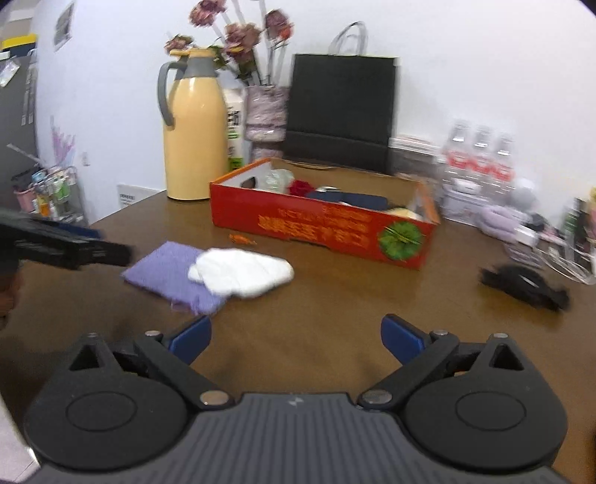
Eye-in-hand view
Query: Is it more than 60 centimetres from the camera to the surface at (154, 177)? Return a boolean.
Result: True
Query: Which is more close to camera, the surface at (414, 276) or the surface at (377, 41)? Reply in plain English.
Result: It's the surface at (414, 276).
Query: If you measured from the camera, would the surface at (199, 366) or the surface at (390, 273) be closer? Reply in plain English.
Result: Pretty sure it's the surface at (199, 366).
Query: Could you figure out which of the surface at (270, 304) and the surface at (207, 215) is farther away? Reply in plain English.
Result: The surface at (207, 215) is farther.
